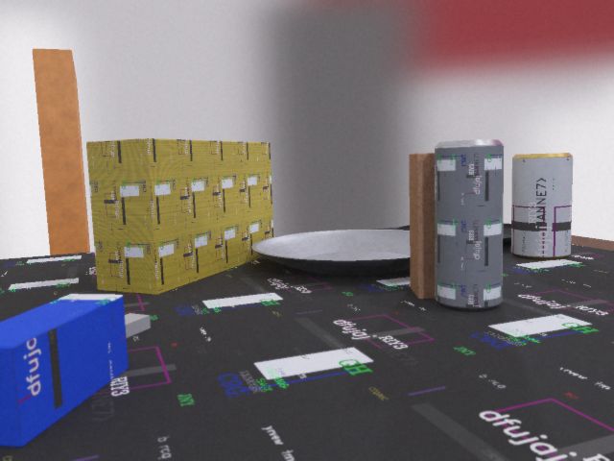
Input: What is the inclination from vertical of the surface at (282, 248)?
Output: about 64 degrees
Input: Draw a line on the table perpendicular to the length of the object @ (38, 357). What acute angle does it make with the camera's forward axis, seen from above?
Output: about 80 degrees
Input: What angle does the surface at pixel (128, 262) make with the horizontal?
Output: about 90 degrees
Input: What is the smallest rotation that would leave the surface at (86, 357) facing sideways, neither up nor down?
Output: about 0 degrees
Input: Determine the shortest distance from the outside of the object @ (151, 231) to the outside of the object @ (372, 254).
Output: about 1.1 cm
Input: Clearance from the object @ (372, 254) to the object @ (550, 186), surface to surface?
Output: about 7.0 cm
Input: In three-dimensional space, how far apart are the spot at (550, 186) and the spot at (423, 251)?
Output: about 23.9 cm
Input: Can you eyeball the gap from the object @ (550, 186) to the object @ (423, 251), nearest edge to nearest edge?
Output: about 19.0 cm
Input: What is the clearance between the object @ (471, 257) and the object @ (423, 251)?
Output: about 0.4 cm
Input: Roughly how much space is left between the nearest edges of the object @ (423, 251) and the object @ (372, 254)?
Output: about 1.7 cm
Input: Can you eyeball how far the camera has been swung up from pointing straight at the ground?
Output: about 83 degrees
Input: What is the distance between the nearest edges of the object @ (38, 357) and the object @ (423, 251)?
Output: about 25.4 cm
